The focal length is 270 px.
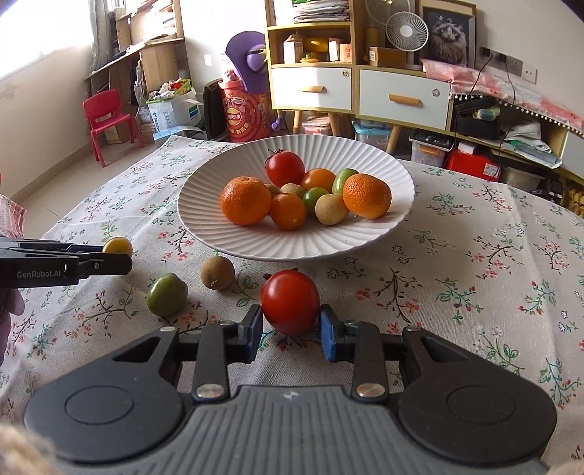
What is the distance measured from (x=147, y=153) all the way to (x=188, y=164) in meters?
1.37

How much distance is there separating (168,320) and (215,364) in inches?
5.17

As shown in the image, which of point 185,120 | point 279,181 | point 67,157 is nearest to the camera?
point 279,181

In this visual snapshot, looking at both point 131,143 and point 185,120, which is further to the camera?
point 131,143

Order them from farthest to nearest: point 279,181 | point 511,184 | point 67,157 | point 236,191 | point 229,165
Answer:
point 67,157 > point 511,184 > point 229,165 > point 279,181 > point 236,191

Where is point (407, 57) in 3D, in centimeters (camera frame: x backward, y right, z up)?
(-82.3, 47.9, 77.1)

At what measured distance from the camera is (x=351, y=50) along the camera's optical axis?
0.82m

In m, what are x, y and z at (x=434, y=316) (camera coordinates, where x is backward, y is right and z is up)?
(-0.160, 0.097, -0.046)

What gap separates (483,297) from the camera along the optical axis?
6.43 inches

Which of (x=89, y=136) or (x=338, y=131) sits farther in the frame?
(x=89, y=136)

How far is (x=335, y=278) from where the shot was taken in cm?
19.5

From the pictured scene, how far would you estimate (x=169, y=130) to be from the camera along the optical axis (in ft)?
4.32

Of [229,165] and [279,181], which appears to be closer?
[279,181]

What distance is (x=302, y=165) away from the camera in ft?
0.85

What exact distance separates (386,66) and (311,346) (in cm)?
104.6

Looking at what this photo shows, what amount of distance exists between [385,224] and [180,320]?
0.16 metres

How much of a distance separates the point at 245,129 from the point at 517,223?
1.31m

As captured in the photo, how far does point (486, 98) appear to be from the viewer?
2.210 feet

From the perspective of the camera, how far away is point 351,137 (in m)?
1.18

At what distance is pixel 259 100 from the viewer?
1.22 m

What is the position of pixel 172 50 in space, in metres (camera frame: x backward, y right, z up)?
(-1.323, -0.777, 1.316)

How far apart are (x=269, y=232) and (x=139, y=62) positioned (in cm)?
174.7

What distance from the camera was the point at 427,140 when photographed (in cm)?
92.3
